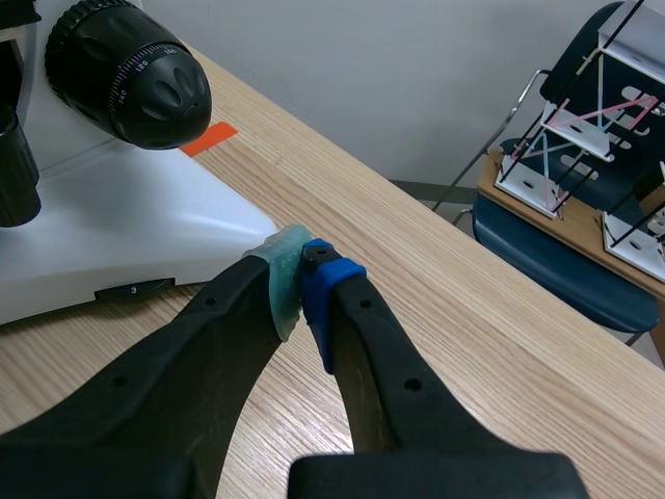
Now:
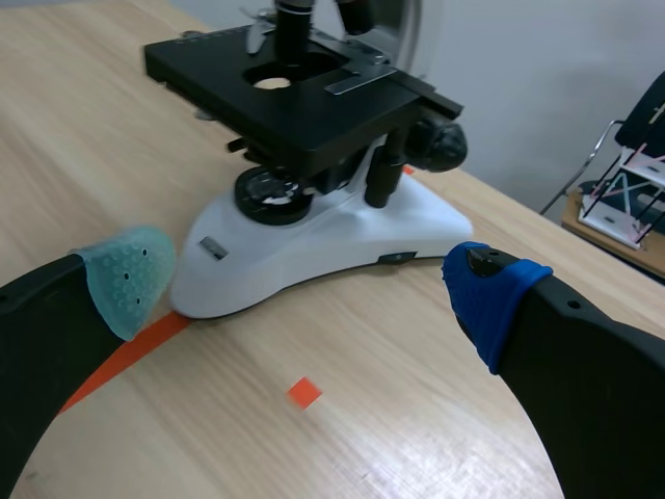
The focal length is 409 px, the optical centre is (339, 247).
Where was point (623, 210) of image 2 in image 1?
[543, 174]
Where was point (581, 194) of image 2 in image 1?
[501, 155]
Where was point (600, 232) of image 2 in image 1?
[516, 199]
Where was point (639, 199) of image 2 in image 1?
[562, 160]
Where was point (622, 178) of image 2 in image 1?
[543, 138]
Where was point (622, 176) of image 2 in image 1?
[543, 136]
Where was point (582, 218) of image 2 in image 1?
[499, 183]
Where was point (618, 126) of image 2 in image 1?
[544, 76]
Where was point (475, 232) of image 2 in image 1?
[307, 229]
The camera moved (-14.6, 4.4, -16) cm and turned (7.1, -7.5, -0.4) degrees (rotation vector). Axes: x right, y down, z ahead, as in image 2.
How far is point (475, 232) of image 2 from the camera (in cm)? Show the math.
Same point in image 1: (307, 229)
Lens distortion: small
Without the rotation = (307, 229) rotated by (-7.1, 7.5, 0.4) degrees = (361, 280)
Parallax in x = 361 - 475 = -114 px
Pixels from centre = 361 - 339 = 22 px
Depth = (focal length * move right - pixels from centre * move ahead) / parallax = (409 * (-14.6) - 22 * (-16)) / (-114) = (-5971.4 - (-352)) / (-114) = -5619.4 / (-114) = 49.3 cm
